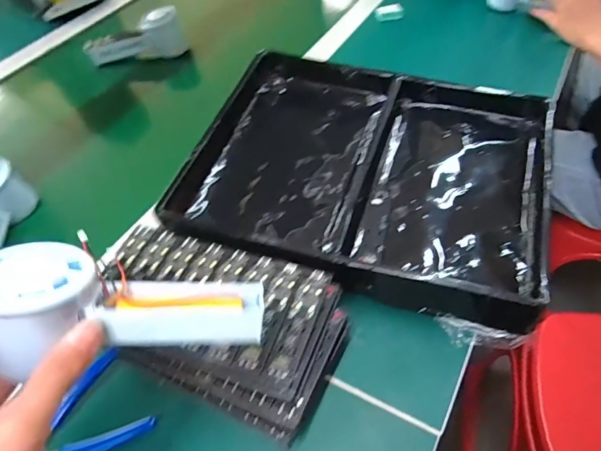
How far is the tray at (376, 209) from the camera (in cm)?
47.9
